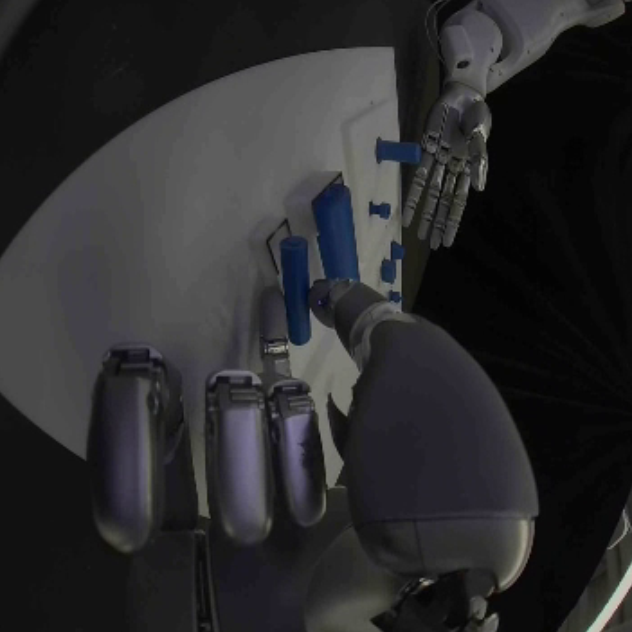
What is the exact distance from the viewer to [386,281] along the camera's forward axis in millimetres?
300

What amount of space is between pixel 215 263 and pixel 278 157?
2.39 inches

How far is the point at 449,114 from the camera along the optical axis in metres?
0.264

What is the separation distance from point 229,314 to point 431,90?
56.2 cm

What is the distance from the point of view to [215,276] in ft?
0.363

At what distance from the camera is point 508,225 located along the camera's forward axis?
62.8 centimetres

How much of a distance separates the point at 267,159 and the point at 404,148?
0.145 meters

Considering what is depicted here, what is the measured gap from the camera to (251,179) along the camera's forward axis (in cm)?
11.6

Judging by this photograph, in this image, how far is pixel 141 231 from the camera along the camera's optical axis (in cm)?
7.7

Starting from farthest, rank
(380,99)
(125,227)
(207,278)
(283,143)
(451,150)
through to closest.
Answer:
(451,150)
(380,99)
(283,143)
(207,278)
(125,227)

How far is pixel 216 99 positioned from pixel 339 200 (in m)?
0.078

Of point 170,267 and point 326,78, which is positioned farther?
point 326,78

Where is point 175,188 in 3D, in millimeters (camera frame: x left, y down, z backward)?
(57, -42, -85)

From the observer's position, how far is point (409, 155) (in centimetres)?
20.0

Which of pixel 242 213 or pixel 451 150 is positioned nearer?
pixel 242 213

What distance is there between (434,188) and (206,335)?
31.4 cm

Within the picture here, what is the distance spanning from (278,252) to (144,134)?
79 millimetres

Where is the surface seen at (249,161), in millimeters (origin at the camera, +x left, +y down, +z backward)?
(34, -63, -113)

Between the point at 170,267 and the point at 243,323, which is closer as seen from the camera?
the point at 170,267

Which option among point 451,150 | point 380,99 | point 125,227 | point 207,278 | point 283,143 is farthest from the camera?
point 451,150

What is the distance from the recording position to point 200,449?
0.377ft

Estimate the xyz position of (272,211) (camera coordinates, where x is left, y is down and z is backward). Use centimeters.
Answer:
(2.5, -4.8, -13.3)

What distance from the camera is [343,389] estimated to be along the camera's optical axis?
0.265 m
